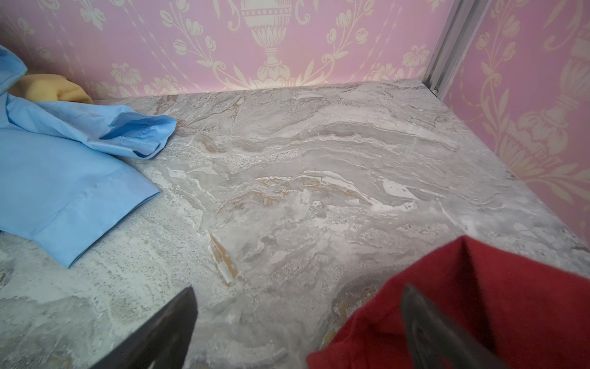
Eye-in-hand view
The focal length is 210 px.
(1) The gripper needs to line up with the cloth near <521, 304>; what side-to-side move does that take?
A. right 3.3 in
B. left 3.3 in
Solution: A. right 3.3 in
